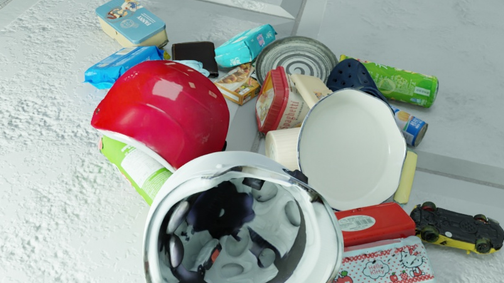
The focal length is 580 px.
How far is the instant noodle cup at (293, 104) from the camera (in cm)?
109.5
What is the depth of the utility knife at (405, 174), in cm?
103.8
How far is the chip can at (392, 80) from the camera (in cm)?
124.3
